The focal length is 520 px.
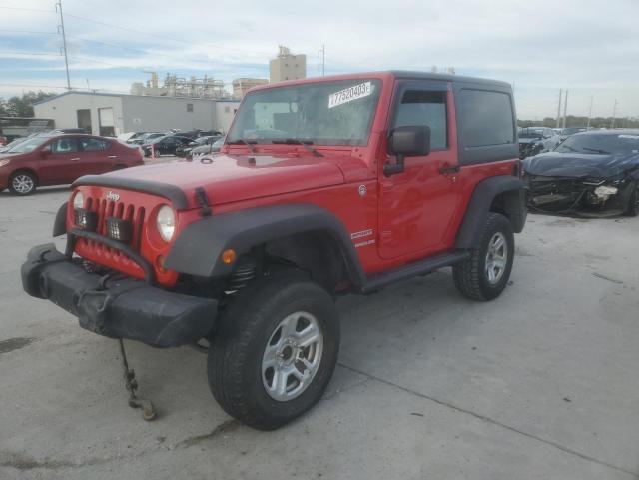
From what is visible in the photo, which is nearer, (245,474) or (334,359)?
(245,474)

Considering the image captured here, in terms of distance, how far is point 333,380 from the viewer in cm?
351

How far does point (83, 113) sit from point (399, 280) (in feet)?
206

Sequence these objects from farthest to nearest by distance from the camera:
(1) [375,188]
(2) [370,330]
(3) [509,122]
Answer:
1. (3) [509,122]
2. (2) [370,330]
3. (1) [375,188]

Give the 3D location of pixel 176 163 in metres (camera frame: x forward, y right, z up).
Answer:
(3.76, -1.03, 0.55)

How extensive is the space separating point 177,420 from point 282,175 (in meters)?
1.55

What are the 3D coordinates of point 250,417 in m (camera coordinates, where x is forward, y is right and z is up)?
(2.79, -0.37, -0.95)

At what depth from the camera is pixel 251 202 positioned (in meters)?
2.85

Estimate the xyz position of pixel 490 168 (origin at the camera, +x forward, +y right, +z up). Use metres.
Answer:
(4.83, 1.59, 0.66)

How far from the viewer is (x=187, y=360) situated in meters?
3.78

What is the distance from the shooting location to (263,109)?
434 centimetres

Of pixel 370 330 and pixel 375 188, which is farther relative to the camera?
pixel 370 330

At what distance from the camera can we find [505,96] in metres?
5.22

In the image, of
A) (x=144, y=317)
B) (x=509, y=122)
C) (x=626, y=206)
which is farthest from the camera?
(x=626, y=206)

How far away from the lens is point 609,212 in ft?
32.2

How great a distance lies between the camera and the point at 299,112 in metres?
4.00

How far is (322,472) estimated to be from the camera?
2.60 m

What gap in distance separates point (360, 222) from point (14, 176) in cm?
1187

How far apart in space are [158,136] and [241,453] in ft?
126

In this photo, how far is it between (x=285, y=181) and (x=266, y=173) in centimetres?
12

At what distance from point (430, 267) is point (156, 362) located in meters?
2.18

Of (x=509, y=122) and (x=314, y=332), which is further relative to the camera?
(x=509, y=122)

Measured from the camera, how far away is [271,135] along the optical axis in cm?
410
